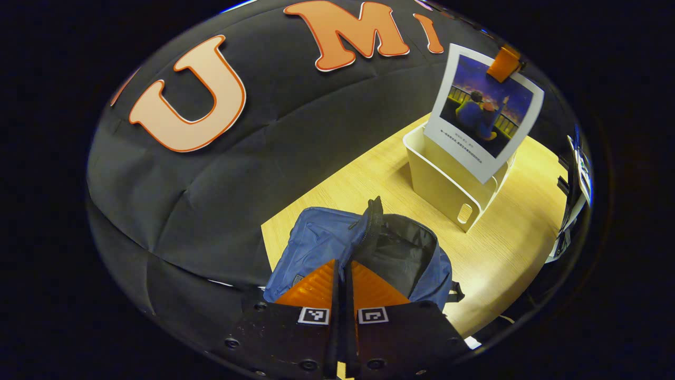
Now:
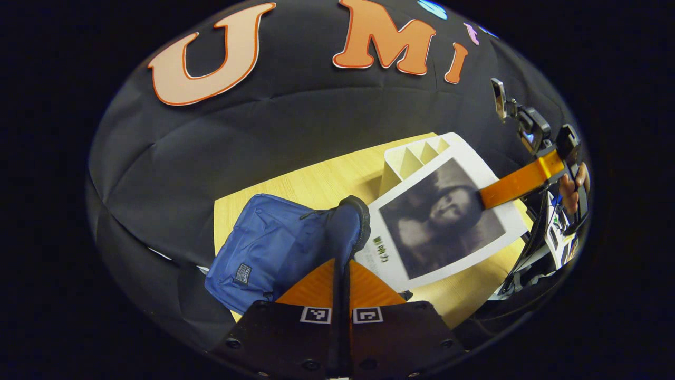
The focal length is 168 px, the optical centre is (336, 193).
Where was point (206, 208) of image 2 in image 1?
[255, 234]
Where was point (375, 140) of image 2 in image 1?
[392, 128]
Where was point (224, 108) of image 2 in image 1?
[238, 141]
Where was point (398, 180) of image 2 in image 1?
[424, 162]
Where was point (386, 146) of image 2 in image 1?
[405, 130]
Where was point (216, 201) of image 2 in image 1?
[262, 226]
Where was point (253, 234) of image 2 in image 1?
[306, 246]
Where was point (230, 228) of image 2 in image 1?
[284, 245]
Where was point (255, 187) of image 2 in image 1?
[294, 203]
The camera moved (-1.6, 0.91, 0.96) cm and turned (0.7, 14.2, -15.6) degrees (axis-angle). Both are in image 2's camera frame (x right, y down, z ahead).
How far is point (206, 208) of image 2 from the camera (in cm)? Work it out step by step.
Match in image 1: (255, 234)
Lens distortion: too large to triangulate
Depth: about 49.7 cm
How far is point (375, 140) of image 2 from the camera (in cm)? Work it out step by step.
Match in image 1: (392, 128)
Lens distortion: too large to triangulate
Depth: about 63.4 cm
